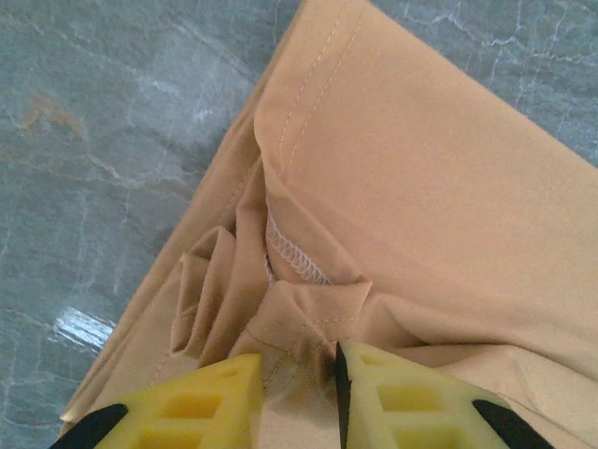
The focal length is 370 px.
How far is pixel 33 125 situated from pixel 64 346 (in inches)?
2.86

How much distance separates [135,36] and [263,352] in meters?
0.10

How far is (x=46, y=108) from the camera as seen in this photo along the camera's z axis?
0.11m

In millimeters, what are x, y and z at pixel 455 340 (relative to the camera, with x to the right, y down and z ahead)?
(60, 43, 136)

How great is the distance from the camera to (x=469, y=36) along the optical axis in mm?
130

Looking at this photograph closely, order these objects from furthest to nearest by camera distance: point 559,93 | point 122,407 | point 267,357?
point 559,93 → point 267,357 → point 122,407

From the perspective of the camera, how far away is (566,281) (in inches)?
5.73

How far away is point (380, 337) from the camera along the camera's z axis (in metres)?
0.13

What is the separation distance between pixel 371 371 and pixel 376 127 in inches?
3.18

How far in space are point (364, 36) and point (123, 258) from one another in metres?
0.11

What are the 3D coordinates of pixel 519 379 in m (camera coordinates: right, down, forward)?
(0.085, 0.058, 0.138)

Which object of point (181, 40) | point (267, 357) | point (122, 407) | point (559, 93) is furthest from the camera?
point (559, 93)

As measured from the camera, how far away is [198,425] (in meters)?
0.06

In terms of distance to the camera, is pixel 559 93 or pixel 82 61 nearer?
pixel 82 61

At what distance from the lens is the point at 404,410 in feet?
0.23

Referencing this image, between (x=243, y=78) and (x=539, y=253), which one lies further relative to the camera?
(x=539, y=253)

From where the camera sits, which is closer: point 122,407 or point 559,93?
point 122,407

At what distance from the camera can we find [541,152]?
13.7 cm

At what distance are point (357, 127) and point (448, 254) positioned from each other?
0.187ft

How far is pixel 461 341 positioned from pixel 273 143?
0.10m

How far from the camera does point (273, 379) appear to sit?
93 mm

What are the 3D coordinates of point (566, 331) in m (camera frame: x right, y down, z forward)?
(0.109, 0.042, 0.145)

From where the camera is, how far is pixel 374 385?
0.224ft
